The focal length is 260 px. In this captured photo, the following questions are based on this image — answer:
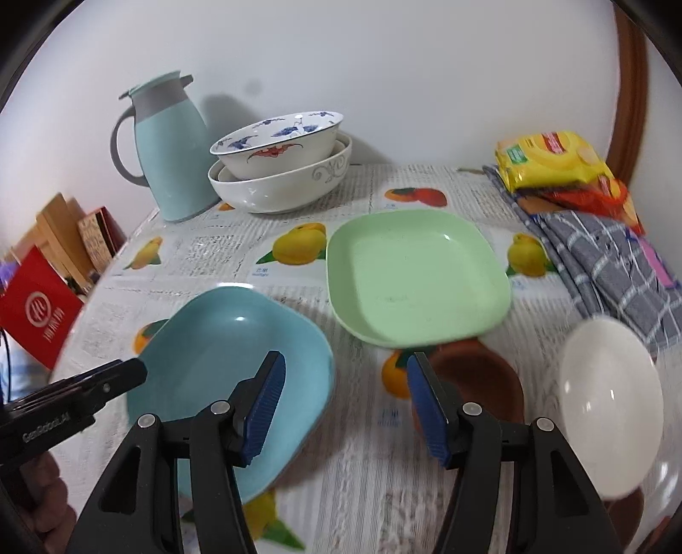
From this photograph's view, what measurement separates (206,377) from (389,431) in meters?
0.136

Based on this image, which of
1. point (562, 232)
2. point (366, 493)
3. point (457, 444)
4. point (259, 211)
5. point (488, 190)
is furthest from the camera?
point (488, 190)

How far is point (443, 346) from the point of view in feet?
0.503

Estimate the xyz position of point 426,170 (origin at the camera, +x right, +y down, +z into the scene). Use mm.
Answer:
(129, -196, 381)

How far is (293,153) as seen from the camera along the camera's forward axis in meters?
0.251

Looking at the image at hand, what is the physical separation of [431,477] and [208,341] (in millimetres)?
190

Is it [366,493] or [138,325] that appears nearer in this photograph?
[366,493]

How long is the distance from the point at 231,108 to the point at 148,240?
26.1 centimetres

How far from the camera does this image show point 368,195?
328 mm

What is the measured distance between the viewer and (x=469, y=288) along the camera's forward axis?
216mm

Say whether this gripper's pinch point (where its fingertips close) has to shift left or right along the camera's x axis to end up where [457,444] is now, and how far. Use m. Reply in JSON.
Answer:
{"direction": "right", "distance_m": 0.031}

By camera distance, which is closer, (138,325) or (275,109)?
(138,325)

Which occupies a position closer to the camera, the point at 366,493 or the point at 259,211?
the point at 366,493

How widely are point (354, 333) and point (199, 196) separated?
335 mm

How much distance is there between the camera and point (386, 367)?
176 millimetres

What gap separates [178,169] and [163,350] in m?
0.277

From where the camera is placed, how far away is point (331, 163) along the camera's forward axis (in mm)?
263

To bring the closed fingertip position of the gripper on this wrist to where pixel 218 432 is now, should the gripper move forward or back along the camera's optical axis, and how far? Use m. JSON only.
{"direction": "back", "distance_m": 0.068}

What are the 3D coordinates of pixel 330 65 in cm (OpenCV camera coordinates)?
(-2.4, -34.9, 29.6)

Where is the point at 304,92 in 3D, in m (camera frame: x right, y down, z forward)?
(-0.068, -0.319, 0.330)

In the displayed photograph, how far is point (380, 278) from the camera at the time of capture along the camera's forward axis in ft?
0.755

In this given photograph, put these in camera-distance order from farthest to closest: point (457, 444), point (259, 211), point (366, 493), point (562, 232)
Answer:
point (259, 211) → point (562, 232) → point (366, 493) → point (457, 444)

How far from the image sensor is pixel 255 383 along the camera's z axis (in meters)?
0.087

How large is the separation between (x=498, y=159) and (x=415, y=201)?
0.596 ft

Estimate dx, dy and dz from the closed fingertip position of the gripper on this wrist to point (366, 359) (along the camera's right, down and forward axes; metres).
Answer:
(0.013, 0.012, 0.052)

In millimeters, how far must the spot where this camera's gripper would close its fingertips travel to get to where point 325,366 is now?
23

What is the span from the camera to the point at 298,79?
312mm
